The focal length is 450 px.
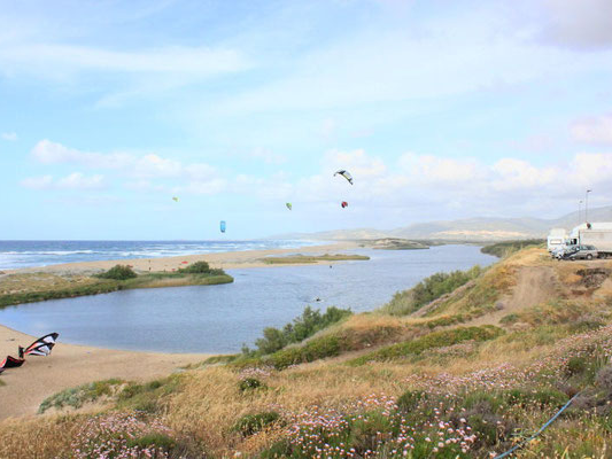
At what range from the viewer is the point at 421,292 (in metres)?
31.9

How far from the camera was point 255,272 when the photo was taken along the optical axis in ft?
248

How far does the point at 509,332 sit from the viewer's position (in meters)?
17.5

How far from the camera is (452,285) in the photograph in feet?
103

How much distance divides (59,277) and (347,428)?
212 feet

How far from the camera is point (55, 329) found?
34.1 meters

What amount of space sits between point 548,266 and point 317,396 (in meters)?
23.6

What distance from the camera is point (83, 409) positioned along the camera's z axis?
14091 millimetres

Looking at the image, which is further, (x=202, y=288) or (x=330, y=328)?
(x=202, y=288)

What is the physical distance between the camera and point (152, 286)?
5751cm

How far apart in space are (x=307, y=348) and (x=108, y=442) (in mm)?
12414

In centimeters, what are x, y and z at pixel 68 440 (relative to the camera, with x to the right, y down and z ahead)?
(-320, 284, 609)

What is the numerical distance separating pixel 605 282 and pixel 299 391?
21.7 m

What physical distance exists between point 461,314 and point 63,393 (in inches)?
662

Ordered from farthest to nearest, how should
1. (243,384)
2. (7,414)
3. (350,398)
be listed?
1. (7,414)
2. (243,384)
3. (350,398)

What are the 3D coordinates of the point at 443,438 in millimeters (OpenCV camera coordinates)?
(1390, 2115, 4567)

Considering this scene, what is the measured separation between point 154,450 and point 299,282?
54.3 meters

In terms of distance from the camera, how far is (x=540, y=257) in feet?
110

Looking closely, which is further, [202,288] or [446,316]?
[202,288]

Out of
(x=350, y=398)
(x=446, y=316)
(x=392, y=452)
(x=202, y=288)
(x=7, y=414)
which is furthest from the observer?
(x=202, y=288)

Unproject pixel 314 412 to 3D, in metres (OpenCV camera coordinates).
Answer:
(0.11, 2.57, 6.34)

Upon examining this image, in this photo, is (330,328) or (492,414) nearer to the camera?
(492,414)

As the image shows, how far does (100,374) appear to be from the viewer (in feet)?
68.4
